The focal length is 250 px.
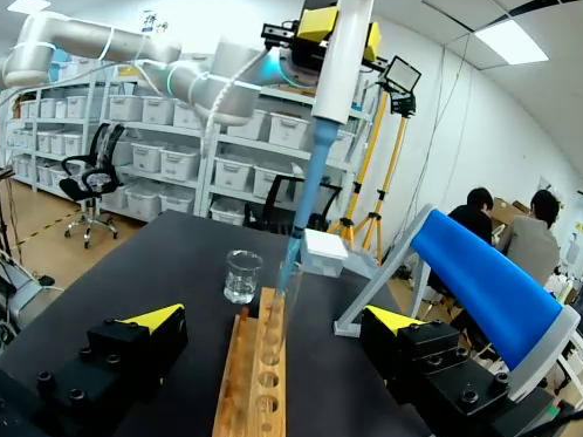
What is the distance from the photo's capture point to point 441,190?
2405 mm

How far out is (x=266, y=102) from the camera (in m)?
2.05

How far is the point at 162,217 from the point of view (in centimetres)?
67.9

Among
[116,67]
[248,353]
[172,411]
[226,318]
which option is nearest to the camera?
[172,411]

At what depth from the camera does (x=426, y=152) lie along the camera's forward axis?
2272 mm

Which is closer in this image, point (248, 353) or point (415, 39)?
point (248, 353)

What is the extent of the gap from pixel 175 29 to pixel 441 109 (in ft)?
9.79

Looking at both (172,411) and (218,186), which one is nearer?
(172,411)

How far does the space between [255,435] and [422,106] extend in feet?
9.08

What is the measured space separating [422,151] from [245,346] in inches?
101.51

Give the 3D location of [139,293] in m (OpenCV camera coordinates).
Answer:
(-0.272, 0.135, 0.371)

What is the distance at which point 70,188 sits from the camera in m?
1.32

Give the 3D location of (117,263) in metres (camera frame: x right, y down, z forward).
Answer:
(-0.363, 0.092, 0.419)

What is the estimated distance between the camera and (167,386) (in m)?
0.23

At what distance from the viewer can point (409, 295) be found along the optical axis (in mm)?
2126

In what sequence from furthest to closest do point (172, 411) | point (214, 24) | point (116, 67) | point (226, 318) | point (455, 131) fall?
point (455, 131) > point (214, 24) > point (116, 67) > point (226, 318) > point (172, 411)

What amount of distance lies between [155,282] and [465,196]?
3.11m

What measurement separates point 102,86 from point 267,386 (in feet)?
9.75

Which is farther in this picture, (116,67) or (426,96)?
(426,96)

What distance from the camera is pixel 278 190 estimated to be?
1455 millimetres

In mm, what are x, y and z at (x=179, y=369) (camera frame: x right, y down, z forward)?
(-149, 206, 265)

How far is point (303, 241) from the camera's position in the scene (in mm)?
651

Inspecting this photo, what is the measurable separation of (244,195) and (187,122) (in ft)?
2.47
